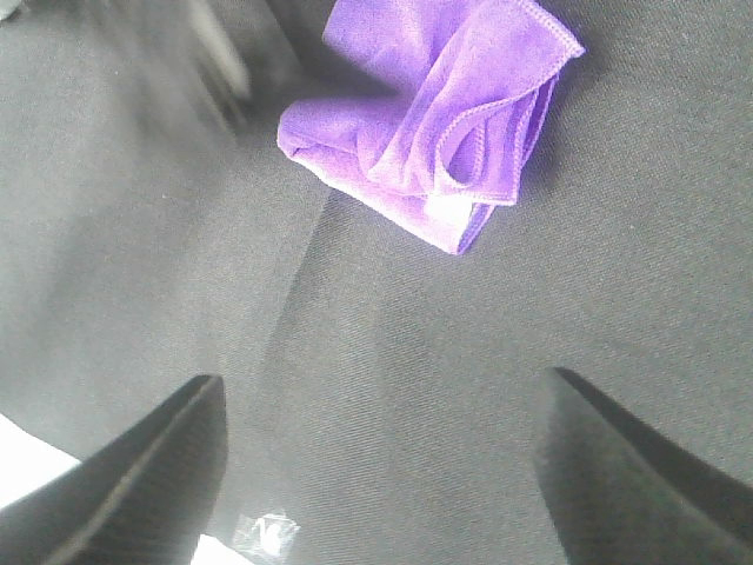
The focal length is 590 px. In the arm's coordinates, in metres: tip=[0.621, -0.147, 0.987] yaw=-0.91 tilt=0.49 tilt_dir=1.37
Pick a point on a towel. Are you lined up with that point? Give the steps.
Towel: at (435, 118)
Spot straight below the gripper: (495, 317)
Offset right in the picture ≈ -0.027 m
Offset up in the picture ≈ 0.105 m
Picture right, in the arm's axes = (cos(yaw), sin(yaw)) = (cos(-0.91), sin(-0.91)) = (0.614, -0.790)
Picture up, in the arm's axes = (-sin(yaw), cos(yaw)) = (0.790, 0.614)
Move = offset right * picture right + offset up * picture up = -0.027 * (0.614, -0.790) + 0.105 * (0.790, 0.614) = (0.066, 0.086) m
New position = tip + move = (0.621, -0.147) + (0.066, 0.086) = (0.687, -0.061) m
Length of the move = sqrt(0.066^2 + 0.086^2) = 0.108 m
Lined up (within 0.02 m)? 0.108 >= 0.02, so no
